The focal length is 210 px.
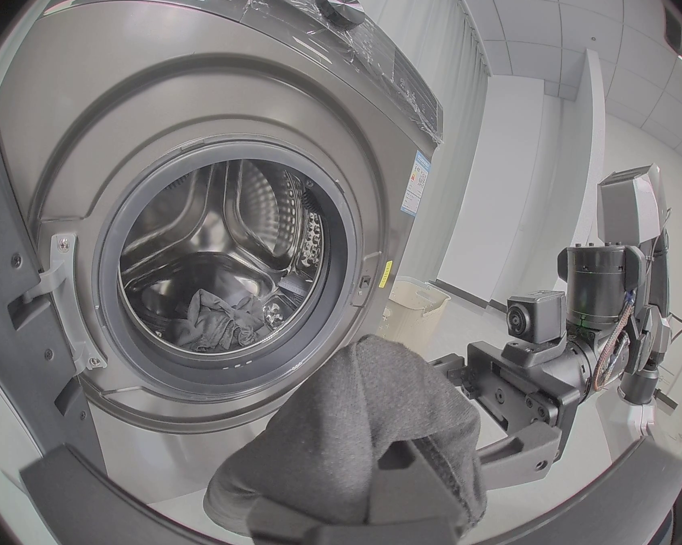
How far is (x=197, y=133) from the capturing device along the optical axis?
0.135 meters

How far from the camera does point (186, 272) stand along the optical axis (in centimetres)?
41.7

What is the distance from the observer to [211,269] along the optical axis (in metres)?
0.458

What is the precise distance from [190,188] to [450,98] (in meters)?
1.789

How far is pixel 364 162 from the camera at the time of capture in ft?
0.875

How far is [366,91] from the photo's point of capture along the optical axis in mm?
208

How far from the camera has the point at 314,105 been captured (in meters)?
0.189

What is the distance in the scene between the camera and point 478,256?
1994 mm

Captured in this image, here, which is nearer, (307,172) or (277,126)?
(277,126)

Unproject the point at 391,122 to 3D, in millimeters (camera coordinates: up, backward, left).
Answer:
(216, -257, -71)

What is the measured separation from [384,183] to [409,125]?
0.107m

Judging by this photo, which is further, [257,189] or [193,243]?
[257,189]

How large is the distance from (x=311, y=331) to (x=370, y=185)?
254mm

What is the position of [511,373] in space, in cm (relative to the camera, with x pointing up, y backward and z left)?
(-6.3, -9.9, -10.7)

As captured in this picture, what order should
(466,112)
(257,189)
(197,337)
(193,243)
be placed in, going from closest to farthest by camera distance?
(197,337) < (193,243) < (257,189) < (466,112)

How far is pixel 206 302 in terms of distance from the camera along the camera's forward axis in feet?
1.216

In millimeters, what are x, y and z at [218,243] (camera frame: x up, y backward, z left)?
(67, -430, 274)

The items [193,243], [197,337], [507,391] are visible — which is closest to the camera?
[507,391]

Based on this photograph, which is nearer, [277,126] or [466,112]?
[277,126]

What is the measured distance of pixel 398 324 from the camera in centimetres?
65.4

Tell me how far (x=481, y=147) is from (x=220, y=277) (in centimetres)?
258.5

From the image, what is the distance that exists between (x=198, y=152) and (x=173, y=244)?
32.7 cm

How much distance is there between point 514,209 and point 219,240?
2.463 m
